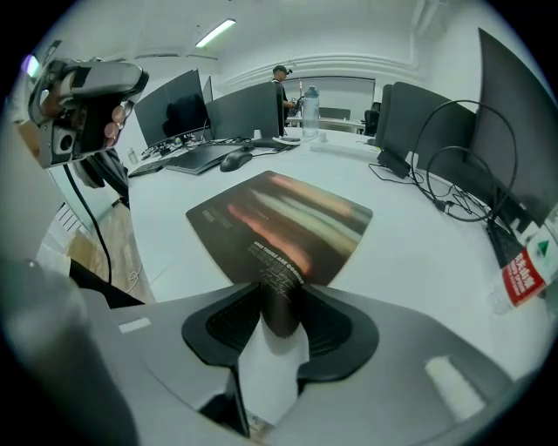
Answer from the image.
[INFO] pixel (340, 233) camera depth: 15.4 cm
[INFO] pixel (329, 221) camera depth: 17.1 cm
[INFO] pixel (237, 305) camera depth: 6.8 cm
